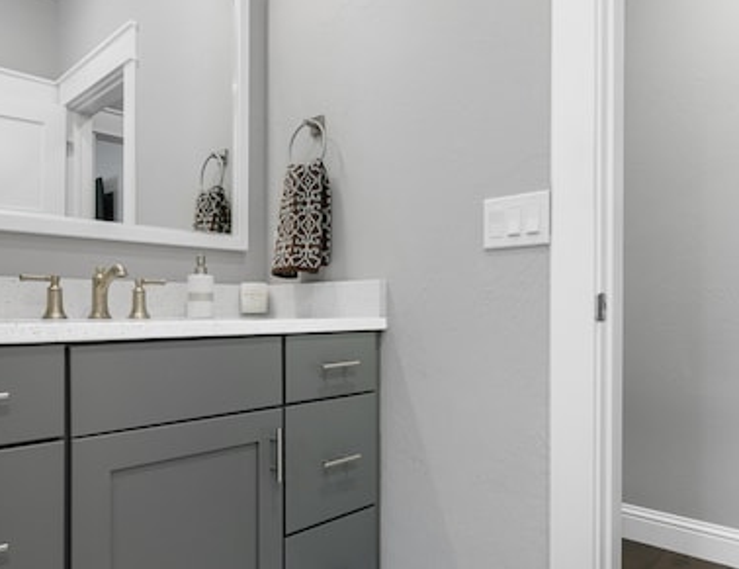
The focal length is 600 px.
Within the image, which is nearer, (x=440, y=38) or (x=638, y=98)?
(x=440, y=38)

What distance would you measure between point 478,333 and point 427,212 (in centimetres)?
33

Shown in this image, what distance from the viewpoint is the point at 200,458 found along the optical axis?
3.95 ft

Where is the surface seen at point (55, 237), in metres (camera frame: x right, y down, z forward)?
(-0.76, -0.11, 1.57)

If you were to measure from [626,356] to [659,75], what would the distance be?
3.51 feet

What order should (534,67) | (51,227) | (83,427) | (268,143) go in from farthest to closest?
(268,143), (51,227), (534,67), (83,427)

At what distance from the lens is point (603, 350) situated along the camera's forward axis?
1.11 meters

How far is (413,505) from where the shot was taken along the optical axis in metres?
1.47

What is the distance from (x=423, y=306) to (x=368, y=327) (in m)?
0.16

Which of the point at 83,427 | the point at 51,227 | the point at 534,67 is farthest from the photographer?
the point at 51,227

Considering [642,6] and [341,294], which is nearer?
[341,294]

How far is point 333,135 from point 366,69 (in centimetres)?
21

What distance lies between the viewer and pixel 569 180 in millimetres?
1165

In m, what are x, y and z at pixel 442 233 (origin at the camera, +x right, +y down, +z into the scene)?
(0.18, -0.12, 1.44)

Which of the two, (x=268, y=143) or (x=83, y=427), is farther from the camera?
(x=268, y=143)

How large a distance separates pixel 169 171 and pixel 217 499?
0.98 m

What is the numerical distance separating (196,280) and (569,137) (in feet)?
3.46

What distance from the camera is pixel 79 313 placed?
1.57 meters

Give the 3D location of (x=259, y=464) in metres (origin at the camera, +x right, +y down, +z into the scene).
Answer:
(-0.23, 0.39, 1.29)

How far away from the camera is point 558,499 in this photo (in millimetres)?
1156

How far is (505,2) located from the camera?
1319mm

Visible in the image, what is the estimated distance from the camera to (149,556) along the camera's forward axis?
3.68 feet

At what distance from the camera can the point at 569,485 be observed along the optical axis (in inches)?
44.8
